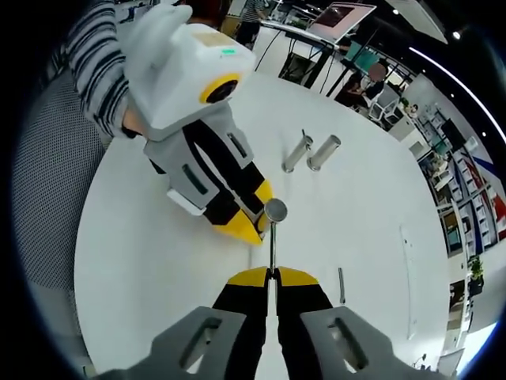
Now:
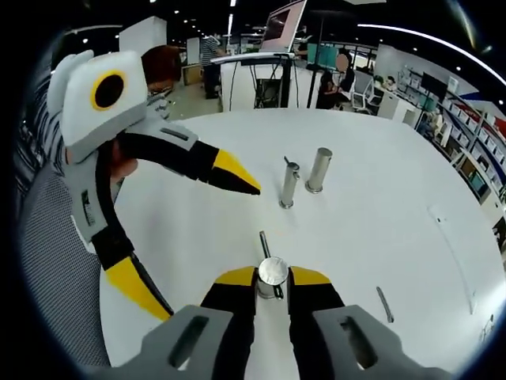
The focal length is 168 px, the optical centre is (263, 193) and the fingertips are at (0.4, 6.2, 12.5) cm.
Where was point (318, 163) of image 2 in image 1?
[326, 146]
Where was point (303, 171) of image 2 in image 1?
[309, 148]
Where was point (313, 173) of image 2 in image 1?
[318, 153]
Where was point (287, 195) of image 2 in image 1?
[291, 161]
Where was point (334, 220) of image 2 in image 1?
[321, 198]
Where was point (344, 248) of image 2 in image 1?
[322, 223]
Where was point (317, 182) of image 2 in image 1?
[318, 162]
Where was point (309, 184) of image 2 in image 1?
[311, 161]
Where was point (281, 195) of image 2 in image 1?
[285, 159]
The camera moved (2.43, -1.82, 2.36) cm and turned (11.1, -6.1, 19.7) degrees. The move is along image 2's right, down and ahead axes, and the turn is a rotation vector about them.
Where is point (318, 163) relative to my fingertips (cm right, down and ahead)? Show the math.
Match in image 1: (326, 146)
Lens distortion: too large to triangulate
Depth ≈ 20.0 cm
Right of the camera ≈ 6.9 cm
Down from the camera ≈ -3.8 cm
From the fingertips = (right, down, depth) − fingertips = (6.9, -3.8, 20.0) − (0.4, 6.2, 12.5) = (6.5, -10.0, 7.5) cm
Is that point where the fingertips would close? no
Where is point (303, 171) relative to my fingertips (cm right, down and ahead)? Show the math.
Match in image 1: (309, 148)
Lens distortion: small
Corrected for the turn = (309, 148) rotated by (-11.1, 6.1, -19.7) degrees = (314, 165)
Parallax in x = 314 − 303 = 11 px
Pixels from centre = 314 − 263 = 51 px
Depth = (focal length × move right − pixels from centre × move ahead) ÷ parallax = (168 × 2.43 − 51 × 2.36) ÷ 11 = (408.24 − 120.36) ÷ 11 = 287.88 ÷ 11 = 26.2 cm
Right of the camera ≈ 6.4 cm
Down from the camera ≈ -3.6 cm
From the fingertips = (right, down, depth) − fingertips = (6.4, -3.6, 26.2) − (0.4, 6.2, 12.5) = (6.0, -9.8, 13.7) cm
Is that point where the fingertips would close? no
